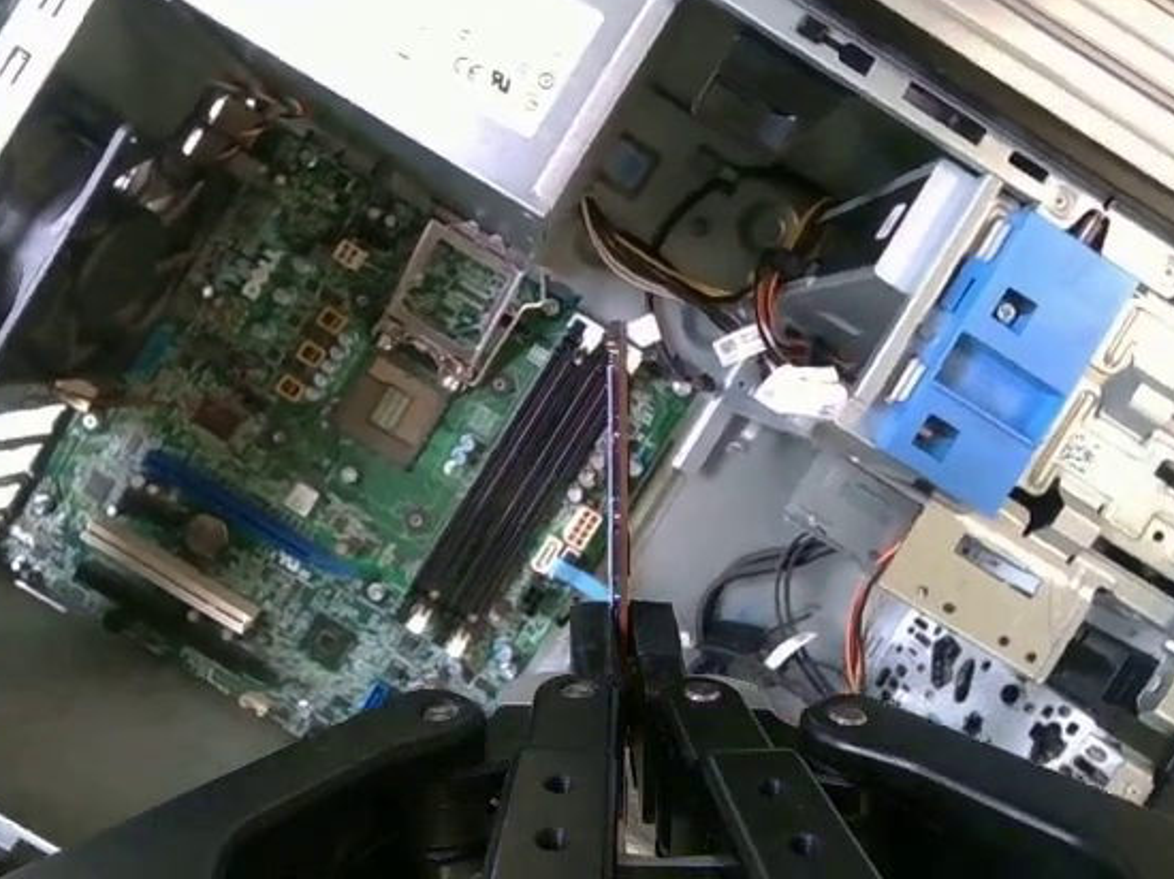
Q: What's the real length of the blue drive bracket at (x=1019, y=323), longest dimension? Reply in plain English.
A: It comes to about 0.081 m.
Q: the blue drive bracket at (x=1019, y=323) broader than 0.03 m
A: yes
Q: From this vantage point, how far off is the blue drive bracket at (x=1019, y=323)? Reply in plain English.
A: That's 0.245 m.
